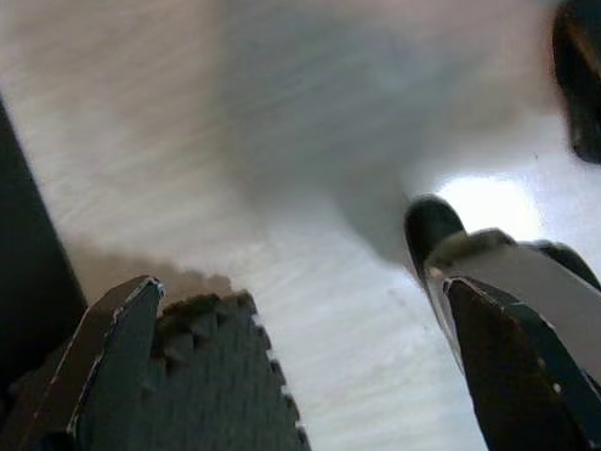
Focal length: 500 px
The spot at (364, 406) or the dark ridged mat at pixel (224, 404), which one's closer?
A. the dark ridged mat at pixel (224, 404)
B. the spot at (364, 406)
A
Please report the distance between the lens and the spot at (487, 135).
A. 1.07 metres
B. 0.58 metres
C. 0.31 metres
B
which of the spot at (580, 410) and the spot at (323, 422) does the camera see from farther away
A. the spot at (323, 422)
B. the spot at (580, 410)
A
Could you estimate how far the spot at (338, 203) is from the camera?
A. 0.40 metres
B. 0.61 metres
B
What's the depth of the spot at (113, 117) in this frame?
A. 1.04 metres
B. 0.60 metres
C. 1.82 metres
B
